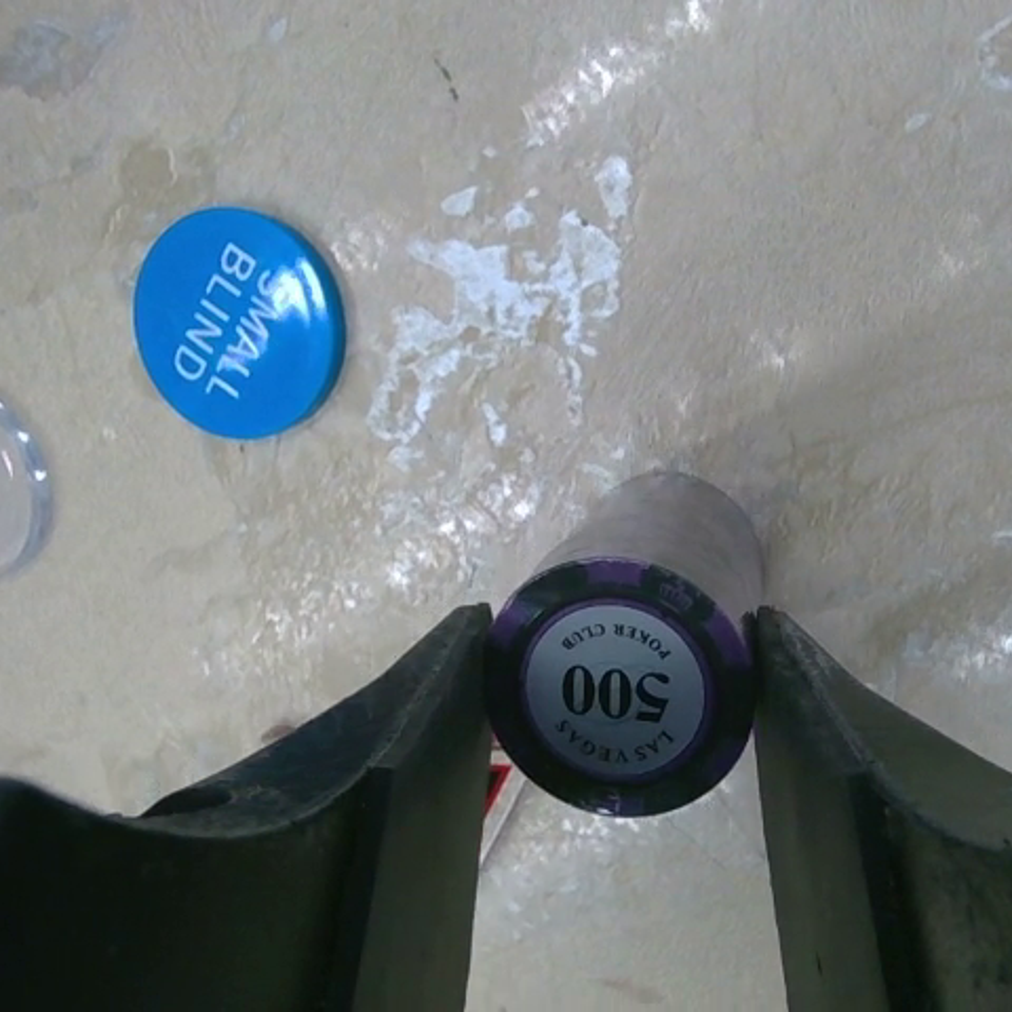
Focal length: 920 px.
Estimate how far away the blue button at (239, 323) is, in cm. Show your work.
Actual size: about 5.0 cm
Opposite edges: (186, 216), (291, 427)
Size in pixels = sqrt((291 - 186)^2 + (427 - 216)^2) = 236 px
Depth = focal length * actual size / size in pixels = 920 * 5.0 / 236 = 19.5 cm
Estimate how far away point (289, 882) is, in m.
0.057
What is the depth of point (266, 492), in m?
0.212
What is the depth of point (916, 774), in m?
0.081
